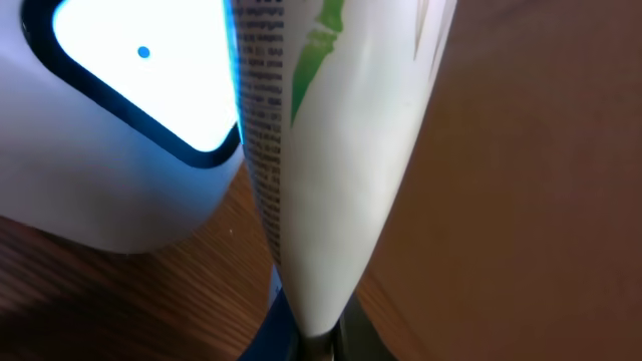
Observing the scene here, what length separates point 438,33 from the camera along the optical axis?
6.1 centimetres

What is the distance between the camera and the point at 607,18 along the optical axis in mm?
182

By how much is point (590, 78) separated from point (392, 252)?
0.242 metres

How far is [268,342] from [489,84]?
0.745 ft

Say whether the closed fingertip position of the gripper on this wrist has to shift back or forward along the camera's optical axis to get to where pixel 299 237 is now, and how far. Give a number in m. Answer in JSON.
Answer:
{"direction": "back", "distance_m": 0.027}

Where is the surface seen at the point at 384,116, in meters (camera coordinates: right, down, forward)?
(0.013, -0.012, 0.062)

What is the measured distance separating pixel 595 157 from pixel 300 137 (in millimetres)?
278

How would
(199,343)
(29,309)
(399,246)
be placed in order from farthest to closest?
1. (399,246)
2. (199,343)
3. (29,309)

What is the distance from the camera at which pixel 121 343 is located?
139mm

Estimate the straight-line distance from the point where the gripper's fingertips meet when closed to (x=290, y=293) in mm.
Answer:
25

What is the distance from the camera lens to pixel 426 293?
41.5 cm

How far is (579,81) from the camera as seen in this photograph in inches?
8.18

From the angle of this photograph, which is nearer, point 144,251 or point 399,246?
point 144,251

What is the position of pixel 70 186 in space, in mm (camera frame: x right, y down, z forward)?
(-97, 3, 126)

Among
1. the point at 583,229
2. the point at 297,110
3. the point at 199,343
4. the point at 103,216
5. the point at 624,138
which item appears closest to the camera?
the point at 297,110

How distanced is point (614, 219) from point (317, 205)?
33.1 centimetres

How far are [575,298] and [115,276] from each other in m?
0.433

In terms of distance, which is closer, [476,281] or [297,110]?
[297,110]

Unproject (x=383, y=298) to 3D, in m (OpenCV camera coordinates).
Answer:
(0.077, 0.140, 0.381)

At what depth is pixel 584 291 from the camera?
34.1 centimetres

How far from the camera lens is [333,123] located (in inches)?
2.40

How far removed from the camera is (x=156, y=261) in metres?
0.160

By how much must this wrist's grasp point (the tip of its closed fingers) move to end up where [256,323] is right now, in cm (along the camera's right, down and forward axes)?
(-3.9, 5.7, 11.1)

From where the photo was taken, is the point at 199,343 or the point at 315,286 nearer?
the point at 315,286

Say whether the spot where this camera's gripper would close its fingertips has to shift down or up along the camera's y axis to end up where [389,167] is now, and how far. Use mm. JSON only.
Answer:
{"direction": "up", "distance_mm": 37}

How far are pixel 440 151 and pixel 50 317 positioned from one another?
26.2 cm

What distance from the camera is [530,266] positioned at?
33.9cm
